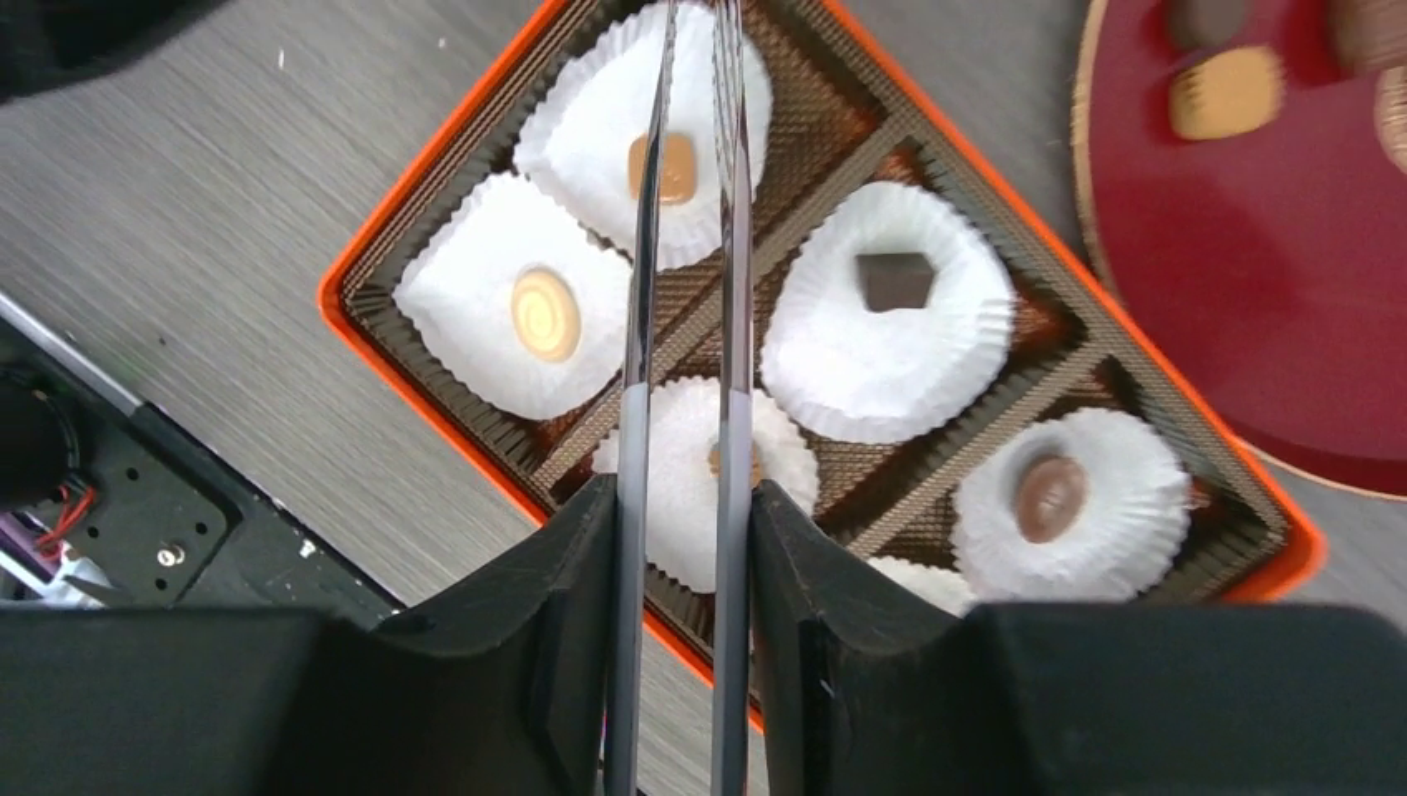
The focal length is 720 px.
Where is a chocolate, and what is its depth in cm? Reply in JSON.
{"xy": [896, 274], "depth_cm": 26.1}
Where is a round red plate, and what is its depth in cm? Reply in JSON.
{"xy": [1248, 224], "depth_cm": 27.3}
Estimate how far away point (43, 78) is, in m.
0.101
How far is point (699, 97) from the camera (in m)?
0.275
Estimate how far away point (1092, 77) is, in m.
0.259
